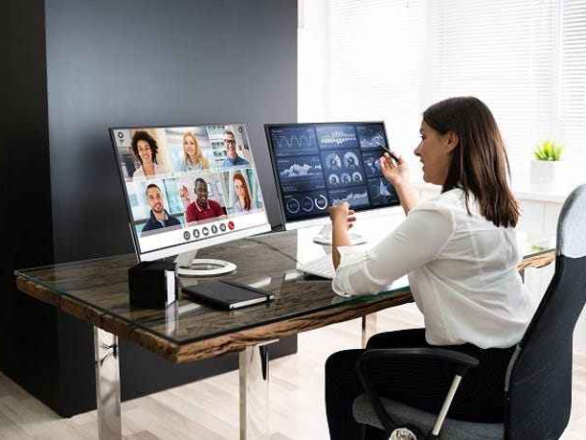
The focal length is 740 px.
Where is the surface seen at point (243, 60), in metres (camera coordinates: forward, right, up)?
(3.42, -0.23, 0.73)

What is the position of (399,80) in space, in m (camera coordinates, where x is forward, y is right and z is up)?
(4.66, 0.67, 0.88)

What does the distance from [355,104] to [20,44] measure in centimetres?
250

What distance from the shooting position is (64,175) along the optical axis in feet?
9.53

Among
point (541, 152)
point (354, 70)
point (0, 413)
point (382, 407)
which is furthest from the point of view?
point (354, 70)

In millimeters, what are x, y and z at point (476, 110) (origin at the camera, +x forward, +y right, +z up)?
(1888, 469, 279)

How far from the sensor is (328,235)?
9.28 ft

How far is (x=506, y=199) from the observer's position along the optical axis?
1853mm

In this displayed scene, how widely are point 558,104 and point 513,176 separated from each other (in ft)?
1.69

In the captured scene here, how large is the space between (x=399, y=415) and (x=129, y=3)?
2010 millimetres

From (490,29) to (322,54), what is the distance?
4.41ft

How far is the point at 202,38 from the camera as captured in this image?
3.24 metres

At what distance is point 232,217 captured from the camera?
2472mm

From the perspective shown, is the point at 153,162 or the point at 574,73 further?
the point at 574,73

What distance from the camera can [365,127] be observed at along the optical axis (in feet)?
9.34

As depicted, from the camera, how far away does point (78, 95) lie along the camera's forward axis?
2.90 meters

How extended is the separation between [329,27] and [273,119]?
1734 mm

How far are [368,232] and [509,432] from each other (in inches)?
54.8

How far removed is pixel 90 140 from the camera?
2955 mm

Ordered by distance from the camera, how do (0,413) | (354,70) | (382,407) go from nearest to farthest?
1. (382,407)
2. (0,413)
3. (354,70)

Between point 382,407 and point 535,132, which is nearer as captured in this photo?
point 382,407

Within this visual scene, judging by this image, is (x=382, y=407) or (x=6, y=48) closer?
(x=382, y=407)

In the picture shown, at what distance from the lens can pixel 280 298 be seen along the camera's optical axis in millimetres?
1971
